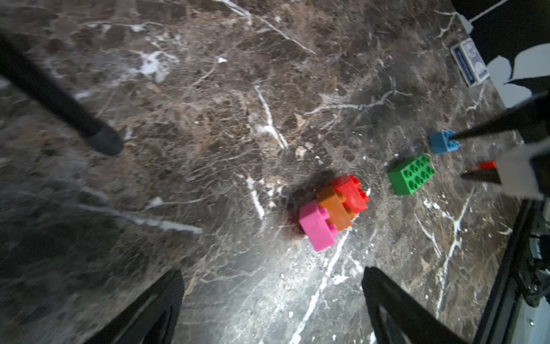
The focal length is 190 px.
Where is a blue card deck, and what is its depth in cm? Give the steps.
Position in the image: (470, 61)
Opposite edges: (459, 42), (480, 83)
Size in pixels = √((480 − 459)² + (83 − 42)²) = 46 px
Physical size ≈ 9.3 cm
Depth = focal length × physical size ÷ size in pixels = 190 × 9.3 ÷ 46 = 38.4 cm
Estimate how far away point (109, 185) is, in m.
0.142
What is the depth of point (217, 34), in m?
0.203
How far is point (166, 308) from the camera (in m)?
0.082
